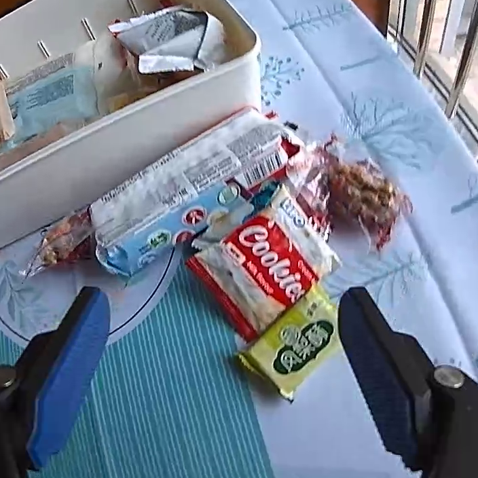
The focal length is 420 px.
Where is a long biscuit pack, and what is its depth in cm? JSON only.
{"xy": [182, 192], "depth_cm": 27.2}
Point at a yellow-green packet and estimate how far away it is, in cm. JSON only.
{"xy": [294, 345], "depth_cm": 24.2}
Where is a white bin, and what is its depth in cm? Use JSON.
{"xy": [69, 178], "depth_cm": 30.3}
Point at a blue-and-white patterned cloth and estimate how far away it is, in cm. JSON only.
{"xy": [168, 430], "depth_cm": 24.2}
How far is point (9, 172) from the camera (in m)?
0.270
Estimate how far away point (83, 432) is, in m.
0.248
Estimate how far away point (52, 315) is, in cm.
30.0
